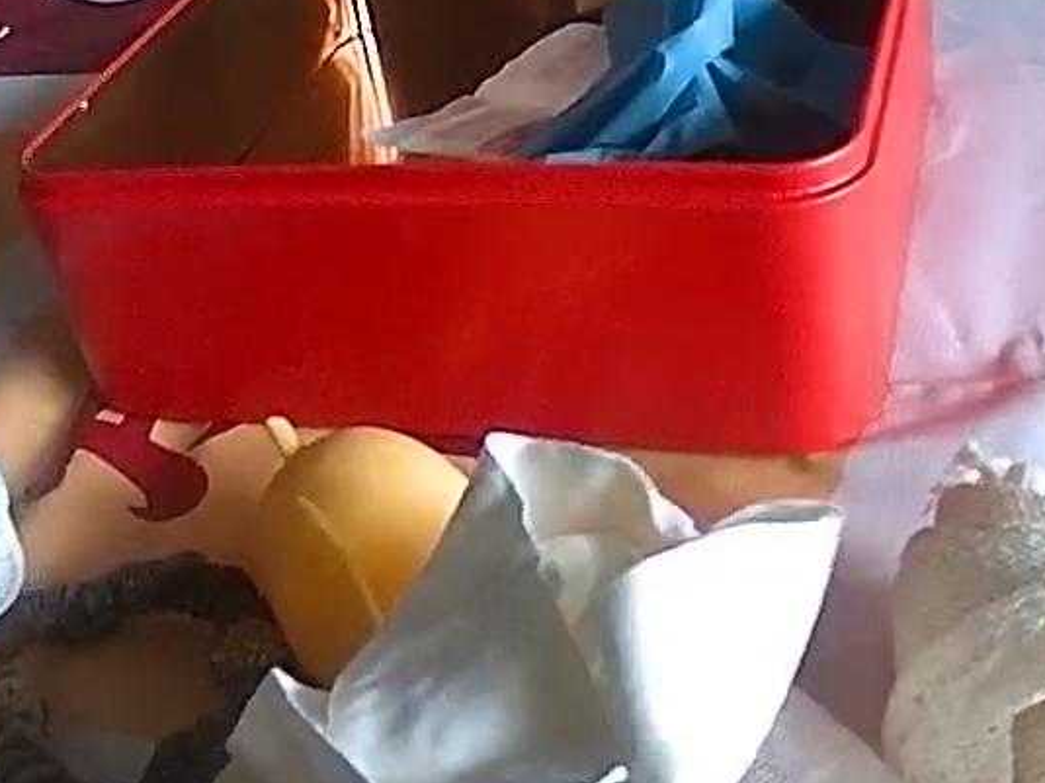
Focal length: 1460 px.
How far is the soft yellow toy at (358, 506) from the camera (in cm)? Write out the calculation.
True size ≈ 3.8 cm
Opposite edges: (276, 619), (409, 438)
Size in pixels = √((409 − 276)² + (619 − 438)²) = 225 px
Distance from the camera = focal length × true size / size in pixels = 1460 × 3.8 / 225 = 24.7 cm
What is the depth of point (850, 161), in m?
0.245
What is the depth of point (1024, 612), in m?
0.188
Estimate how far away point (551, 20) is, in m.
0.421
